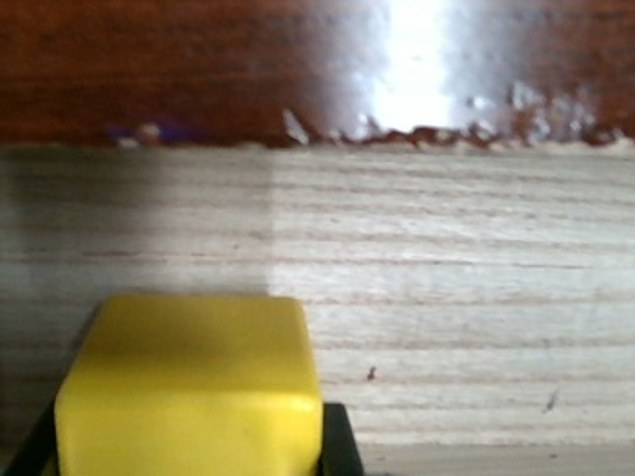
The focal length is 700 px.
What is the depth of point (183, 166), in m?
0.186
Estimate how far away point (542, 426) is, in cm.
20.4
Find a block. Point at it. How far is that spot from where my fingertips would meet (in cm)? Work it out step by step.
Where the fingertips would meet: pixel (202, 440), depth ≈ 16.4 cm
Block: pixel (190, 408), depth ≈ 13.0 cm
Forward = object depth − fingertip depth = 13.0 − 16.4 = -3.4 cm
Right of the fingertips ≈ 0.0 cm
Down from the fingertips ≈ -1.8 cm
Total distance = √(forward² + right² + down²) = √((-3.4)² + 0.0² + (-1.8)²) = 3.8 cm
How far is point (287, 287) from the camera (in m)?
0.193
